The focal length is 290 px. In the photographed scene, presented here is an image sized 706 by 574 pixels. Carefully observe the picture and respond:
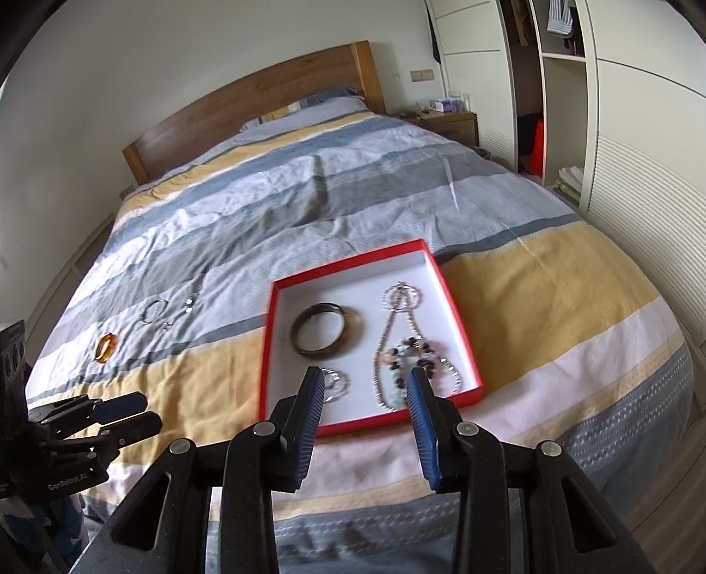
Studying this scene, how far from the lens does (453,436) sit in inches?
2.95

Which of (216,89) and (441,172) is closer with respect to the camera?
(441,172)

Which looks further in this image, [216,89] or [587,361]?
[216,89]

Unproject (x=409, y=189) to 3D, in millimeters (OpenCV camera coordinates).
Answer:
(108, -189, 524)

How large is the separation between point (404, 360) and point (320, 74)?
1.878 meters

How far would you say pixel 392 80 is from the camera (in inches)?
62.38

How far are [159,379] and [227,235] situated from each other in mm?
370

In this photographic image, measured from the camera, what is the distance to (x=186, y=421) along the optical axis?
0.932 feet

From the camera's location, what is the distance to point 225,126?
1547 mm

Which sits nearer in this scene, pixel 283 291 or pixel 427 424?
pixel 427 424

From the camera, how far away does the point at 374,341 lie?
309 mm

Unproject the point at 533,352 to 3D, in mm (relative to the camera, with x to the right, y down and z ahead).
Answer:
(176, 62, 232)

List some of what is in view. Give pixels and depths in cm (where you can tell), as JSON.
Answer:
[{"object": "amber bangle", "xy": [106, 347]}, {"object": "silver chain", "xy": [401, 306]}, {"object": "wooden headboard", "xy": [267, 102], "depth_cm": 151.2}, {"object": "silver ring bracelet", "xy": [336, 383]}, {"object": "shallow red box", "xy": [456, 320], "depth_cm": 26.6}, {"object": "beaded bracelet", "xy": [412, 350]}]

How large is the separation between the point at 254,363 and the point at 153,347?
0.241m

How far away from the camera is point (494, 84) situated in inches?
43.58

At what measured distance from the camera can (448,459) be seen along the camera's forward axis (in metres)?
0.068

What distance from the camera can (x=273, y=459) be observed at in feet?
0.212

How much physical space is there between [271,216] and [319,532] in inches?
22.84
